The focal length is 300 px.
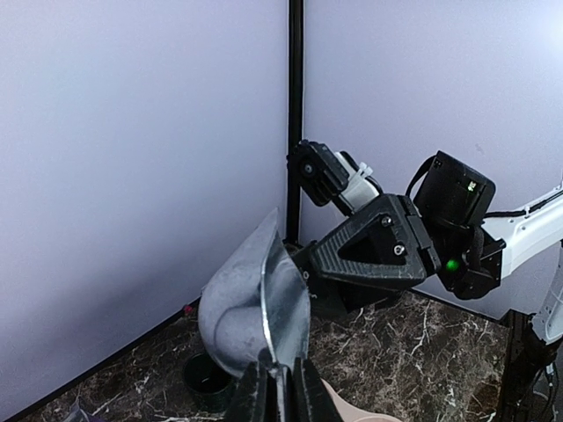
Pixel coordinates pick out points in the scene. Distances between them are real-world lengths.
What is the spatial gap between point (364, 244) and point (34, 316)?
0.556m

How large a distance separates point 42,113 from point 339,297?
1.562 ft

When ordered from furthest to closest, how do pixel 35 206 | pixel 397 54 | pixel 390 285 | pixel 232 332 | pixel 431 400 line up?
1. pixel 397 54
2. pixel 431 400
3. pixel 35 206
4. pixel 390 285
5. pixel 232 332

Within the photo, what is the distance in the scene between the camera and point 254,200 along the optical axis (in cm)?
82.7

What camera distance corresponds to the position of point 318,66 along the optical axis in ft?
2.485

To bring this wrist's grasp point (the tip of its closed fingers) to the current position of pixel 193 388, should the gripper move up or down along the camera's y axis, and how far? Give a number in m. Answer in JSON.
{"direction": "down", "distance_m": 0.252}

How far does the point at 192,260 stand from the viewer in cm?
69.4

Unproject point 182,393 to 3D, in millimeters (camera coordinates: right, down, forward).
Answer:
(-173, 340, 480)

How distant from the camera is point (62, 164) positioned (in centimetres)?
40.0

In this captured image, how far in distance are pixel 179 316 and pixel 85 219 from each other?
0.338m

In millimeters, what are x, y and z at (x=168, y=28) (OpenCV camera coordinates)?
(-200, -345, 472)

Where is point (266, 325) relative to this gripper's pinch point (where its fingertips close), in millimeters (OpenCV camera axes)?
(-5, -17, 1)

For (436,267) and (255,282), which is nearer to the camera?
(255,282)

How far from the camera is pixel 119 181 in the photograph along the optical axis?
49.5 centimetres

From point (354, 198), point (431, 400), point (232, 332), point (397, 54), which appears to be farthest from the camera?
point (397, 54)

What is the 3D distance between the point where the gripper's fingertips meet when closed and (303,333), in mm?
22

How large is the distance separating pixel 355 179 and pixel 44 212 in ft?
1.529

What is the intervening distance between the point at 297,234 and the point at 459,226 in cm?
77.2

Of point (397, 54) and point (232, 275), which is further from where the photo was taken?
point (397, 54)

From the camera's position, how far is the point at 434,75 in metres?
0.578

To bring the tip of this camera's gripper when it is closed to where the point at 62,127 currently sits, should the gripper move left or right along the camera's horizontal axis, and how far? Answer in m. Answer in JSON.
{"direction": "left", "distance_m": 0.337}

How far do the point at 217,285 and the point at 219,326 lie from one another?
17 mm

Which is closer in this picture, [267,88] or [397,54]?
[397,54]

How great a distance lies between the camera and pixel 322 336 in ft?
2.014

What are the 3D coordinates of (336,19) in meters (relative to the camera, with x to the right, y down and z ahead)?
(0.162, -0.503, 0.669)

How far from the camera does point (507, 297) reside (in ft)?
2.031

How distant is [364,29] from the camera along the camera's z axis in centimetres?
63.6
